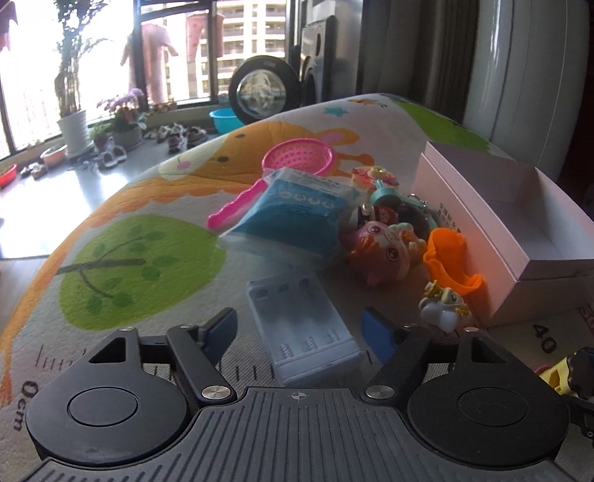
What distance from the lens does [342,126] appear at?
37.0 cm

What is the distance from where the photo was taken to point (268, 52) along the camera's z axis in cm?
193.1

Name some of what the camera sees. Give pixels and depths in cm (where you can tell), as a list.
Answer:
- open pink box (519, 222): 25.8 cm
- clear battery case (302, 326)
- blue packet (293, 215): 17.3 cm
- printed play mat (141, 259): 20.3 cm

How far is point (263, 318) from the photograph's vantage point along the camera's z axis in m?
0.15

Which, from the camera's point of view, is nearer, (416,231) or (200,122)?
(416,231)

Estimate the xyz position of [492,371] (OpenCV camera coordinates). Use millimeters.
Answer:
(56, 37, 59)

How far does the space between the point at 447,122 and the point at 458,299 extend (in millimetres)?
427

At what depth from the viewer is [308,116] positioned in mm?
383

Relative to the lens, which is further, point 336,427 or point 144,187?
point 144,187

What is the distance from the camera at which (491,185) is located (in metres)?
0.27

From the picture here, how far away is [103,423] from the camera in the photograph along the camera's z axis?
4.1cm

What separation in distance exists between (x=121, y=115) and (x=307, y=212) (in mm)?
2222

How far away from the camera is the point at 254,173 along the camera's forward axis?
311 mm

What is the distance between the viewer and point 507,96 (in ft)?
1.40

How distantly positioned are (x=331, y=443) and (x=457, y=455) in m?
0.03

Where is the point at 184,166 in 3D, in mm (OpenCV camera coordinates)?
(-137, -94, 309)

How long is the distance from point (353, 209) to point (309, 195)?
34 millimetres

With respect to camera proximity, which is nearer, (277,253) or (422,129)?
(277,253)
